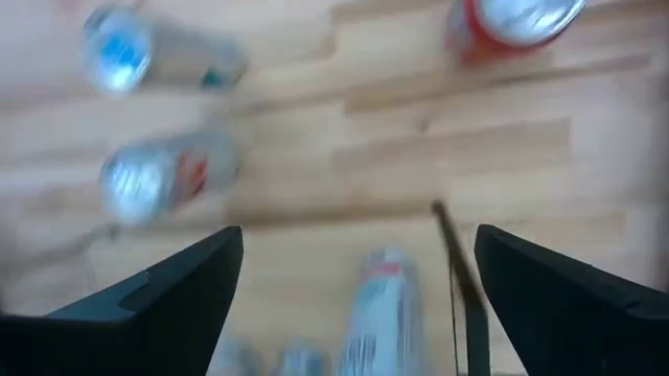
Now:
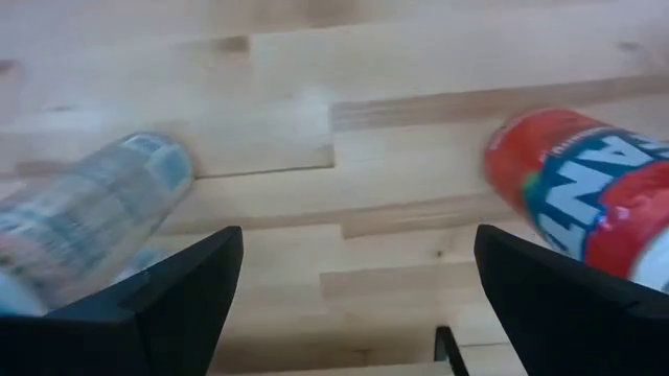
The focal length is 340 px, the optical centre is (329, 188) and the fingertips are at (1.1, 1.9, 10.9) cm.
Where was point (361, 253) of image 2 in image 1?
[359, 128]
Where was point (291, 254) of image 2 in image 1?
[307, 131]
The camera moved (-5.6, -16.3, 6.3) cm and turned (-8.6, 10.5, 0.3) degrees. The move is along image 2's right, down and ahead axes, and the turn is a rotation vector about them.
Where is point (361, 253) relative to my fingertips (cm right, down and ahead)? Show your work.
Match in image 1: (359, 128)
Lens distortion: small
Without the rotation = (359, 128) rotated by (8.6, -10.5, -0.3) degrees = (296, 73)
Parallax in y = 73 - 253 = -180 px
Pixels from centre = 73 - 188 = -115 px
Depth = (focal length * move down - pixels from centre * move ahead) / parallax = (340 * (-16.3) - (-115) * 6.3) / (-180) = (-5542 - (-724.5)) / (-180) = -4817.5 / (-180) = 26.8 cm
Right of the camera = (x - centre x) * depth / focal length = (361 - 329) * 26.8 / 340 = 2.5 cm
Down from the camera = (y - centre y) * depth / focal length = (253 - 188) * 26.8 / 340 = 5.1 cm
Offset = (right, down, depth) - fingertips = (2.5, 5.1, 26.8) - (1.1, 1.9, 10.9) = (1.4, 3.2, 15.9) cm
Would the fingertips close on that exact spot? no
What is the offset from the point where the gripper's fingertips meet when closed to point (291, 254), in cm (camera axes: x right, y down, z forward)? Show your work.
Match in image 1: (307, 131)
Lens distortion: small
Without the rotation = (307, 131) rotated by (8.6, -10.5, -0.3) degrees = (240, 74)
Parallax in y = 74 - 254 = -180 px
Pixels from centre = 74 - 188 = -114 px
Depth = (focal length * move down - pixels from centre * move ahead) / parallax = (340 * (-16.3) - (-114) * 6.3) / (-180) = (-5542 - (-718.2)) / (-180) = -4823.8 / (-180) = 26.8 cm
Right of the camera = (x - centre x) * depth / focal length = (291 - 329) * 26.8 / 340 = -3.0 cm
Down from the camera = (y - centre y) * depth / focal length = (254 - 188) * 26.8 / 340 = 5.2 cm
Offset = (right, down, depth) - fingertips = (-3.0, 5.2, 26.8) - (1.1, 1.9, 10.9) = (-4.1, 3.3, 15.9) cm
Would the fingertips close on that exact spot? no
